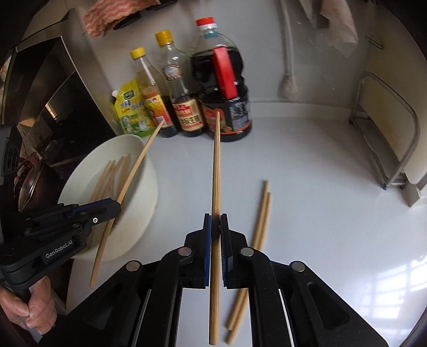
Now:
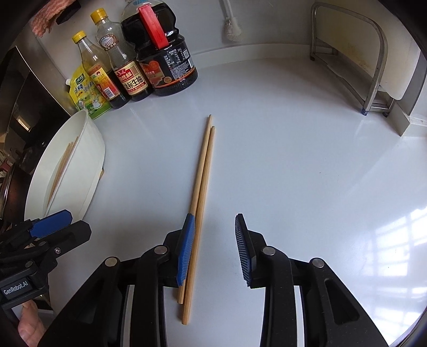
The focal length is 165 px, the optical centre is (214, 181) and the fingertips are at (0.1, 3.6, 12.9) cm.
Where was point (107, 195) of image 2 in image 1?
[159, 231]
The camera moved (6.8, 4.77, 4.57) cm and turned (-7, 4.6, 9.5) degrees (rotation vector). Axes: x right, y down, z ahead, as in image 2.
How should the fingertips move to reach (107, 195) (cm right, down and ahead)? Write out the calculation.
Same point in image 1: (159, 231)
Lens distortion: too large to triangulate
Estimated depth ≈ 21.3 cm
Right of the camera ≈ -16.4 cm
Down from the camera ≈ 2.1 cm
From the fingertips = (right, down, depth) - fingertips = (-16.4, 2.1, 21.3) - (0.1, 3.6, 12.9) = (-16.5, -1.5, 8.4) cm
Between the fingers? no
